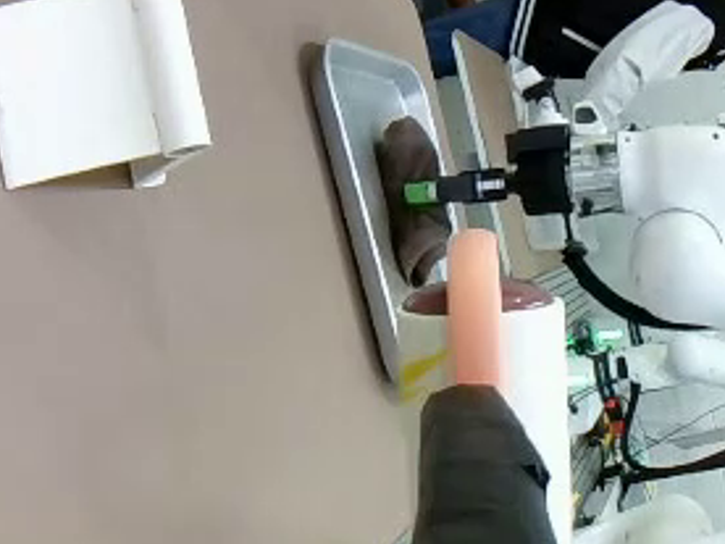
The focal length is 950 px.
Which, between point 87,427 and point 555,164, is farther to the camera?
point 555,164

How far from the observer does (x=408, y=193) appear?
1.006 m

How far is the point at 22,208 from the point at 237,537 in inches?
10.28

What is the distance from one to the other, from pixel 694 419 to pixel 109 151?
8.546 ft

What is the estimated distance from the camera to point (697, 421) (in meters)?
2.782

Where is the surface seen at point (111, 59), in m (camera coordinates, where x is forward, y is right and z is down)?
(0.500, -0.135, -0.118)

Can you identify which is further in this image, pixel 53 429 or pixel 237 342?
pixel 237 342

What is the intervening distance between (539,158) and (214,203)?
0.385 meters

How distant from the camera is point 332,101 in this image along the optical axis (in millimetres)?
867

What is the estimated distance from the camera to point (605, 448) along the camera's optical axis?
2612 millimetres

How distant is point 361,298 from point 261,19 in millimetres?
272

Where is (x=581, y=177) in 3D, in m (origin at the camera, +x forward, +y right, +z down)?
(0.930, 0.215, -0.097)

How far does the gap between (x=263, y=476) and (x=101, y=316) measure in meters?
0.191

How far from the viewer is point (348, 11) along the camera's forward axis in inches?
40.39

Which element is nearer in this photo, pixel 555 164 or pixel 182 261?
pixel 182 261

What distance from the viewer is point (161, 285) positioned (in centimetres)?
60.2

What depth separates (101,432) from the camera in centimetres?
51.2

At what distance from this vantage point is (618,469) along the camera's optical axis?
8.713 ft

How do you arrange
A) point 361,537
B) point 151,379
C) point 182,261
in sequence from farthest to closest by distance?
1. point 361,537
2. point 182,261
3. point 151,379

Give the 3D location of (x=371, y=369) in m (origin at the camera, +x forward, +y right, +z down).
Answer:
(0.874, 0.008, 0.089)

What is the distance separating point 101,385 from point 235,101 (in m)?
0.301

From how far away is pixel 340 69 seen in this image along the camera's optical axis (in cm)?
96.9

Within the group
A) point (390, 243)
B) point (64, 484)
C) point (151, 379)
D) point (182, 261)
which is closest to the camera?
point (64, 484)
